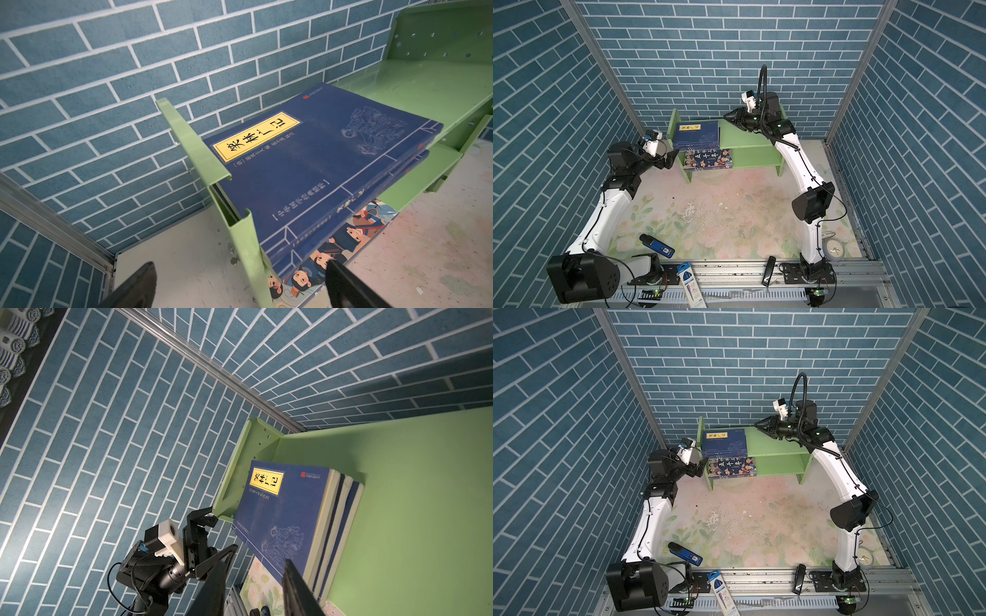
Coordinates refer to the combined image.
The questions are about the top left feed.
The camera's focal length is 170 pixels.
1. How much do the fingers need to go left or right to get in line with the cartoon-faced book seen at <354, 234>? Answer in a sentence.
The side-to-side move that centers the gripper on the cartoon-faced book seen at <354, 234> is 17.3 centimeters to the right.
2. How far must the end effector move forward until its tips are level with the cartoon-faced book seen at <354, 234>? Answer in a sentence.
The fingertips would come level with the cartoon-faced book seen at <354, 234> after a forward move of 12.5 centimeters.
